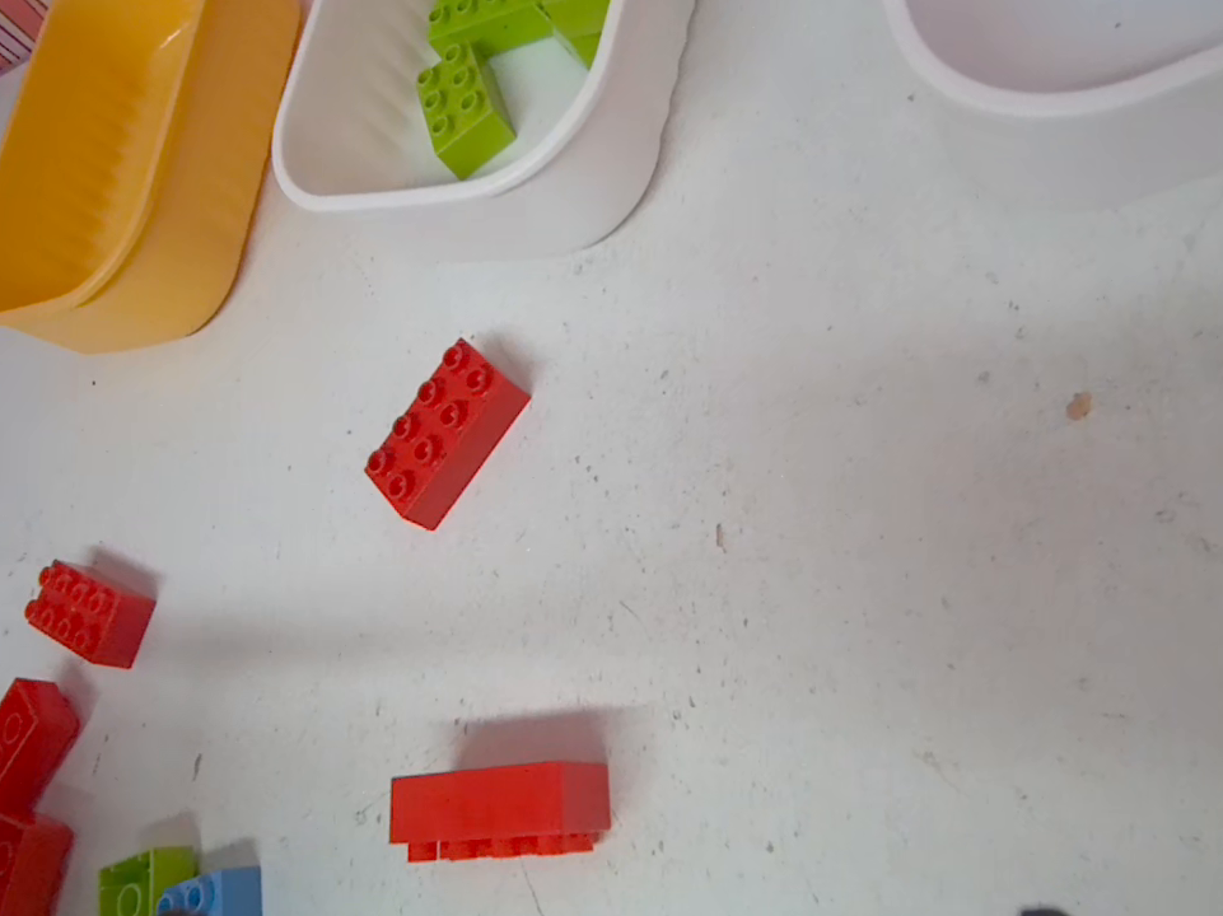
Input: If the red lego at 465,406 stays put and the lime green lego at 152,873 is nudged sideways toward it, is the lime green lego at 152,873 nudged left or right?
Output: right
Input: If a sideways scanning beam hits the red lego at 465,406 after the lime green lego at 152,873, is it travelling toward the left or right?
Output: right
